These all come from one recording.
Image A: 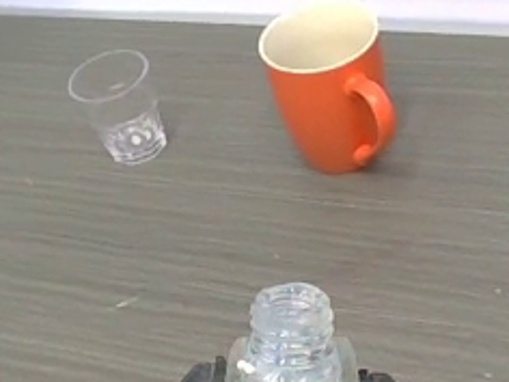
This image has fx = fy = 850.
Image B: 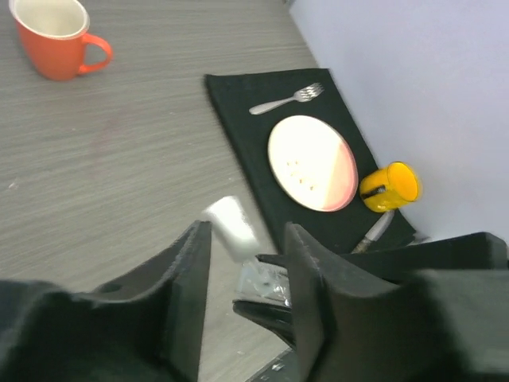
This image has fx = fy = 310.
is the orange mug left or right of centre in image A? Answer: right
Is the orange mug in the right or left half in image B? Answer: left
